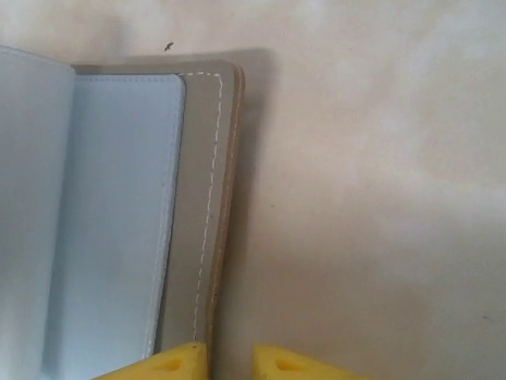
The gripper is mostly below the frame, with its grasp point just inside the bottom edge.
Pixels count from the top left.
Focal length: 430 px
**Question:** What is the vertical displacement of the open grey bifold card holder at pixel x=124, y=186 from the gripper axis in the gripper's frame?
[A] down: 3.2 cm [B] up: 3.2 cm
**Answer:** B

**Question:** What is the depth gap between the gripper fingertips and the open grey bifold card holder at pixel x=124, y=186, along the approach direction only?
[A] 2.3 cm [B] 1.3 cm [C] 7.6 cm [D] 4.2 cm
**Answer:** A

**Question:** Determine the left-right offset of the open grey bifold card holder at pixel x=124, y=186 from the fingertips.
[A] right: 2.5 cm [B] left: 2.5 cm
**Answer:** B

